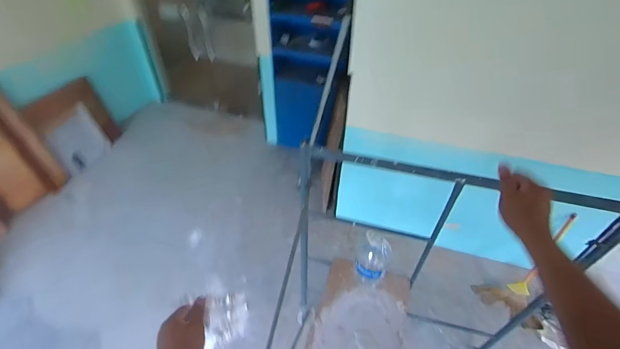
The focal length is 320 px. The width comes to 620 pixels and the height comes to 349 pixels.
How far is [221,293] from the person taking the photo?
2.442 metres

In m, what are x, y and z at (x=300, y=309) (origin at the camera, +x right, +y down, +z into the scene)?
(-0.064, 0.879, 2.095)

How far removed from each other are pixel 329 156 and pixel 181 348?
2275mm

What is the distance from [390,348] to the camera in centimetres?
145.1

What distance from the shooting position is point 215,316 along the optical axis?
2.347 m

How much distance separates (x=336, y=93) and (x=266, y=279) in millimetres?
1582

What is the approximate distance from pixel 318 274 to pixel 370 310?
26.01 inches

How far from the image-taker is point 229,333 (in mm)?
2279

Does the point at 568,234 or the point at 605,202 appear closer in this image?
the point at 605,202

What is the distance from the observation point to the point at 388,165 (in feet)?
3.939

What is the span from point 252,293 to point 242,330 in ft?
1.093

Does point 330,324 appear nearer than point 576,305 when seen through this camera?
No

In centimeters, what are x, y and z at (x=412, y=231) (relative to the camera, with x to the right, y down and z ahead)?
(78.3, 43.5, 246.0)

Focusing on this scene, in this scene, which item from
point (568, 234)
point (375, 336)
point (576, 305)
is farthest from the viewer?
point (568, 234)

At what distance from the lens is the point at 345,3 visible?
103.72 inches

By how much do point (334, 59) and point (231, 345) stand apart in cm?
209.7

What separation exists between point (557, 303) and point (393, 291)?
3.923 ft

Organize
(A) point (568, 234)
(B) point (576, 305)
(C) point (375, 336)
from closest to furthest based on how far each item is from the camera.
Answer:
(B) point (576, 305) → (C) point (375, 336) → (A) point (568, 234)

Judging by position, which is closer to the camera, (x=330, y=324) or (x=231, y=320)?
(x=330, y=324)

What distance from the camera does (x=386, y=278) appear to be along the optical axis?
1572mm

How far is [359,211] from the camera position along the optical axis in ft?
8.855

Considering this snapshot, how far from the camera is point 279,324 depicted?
6.793 ft

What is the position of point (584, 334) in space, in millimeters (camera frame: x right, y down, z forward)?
(369, 215, 433)
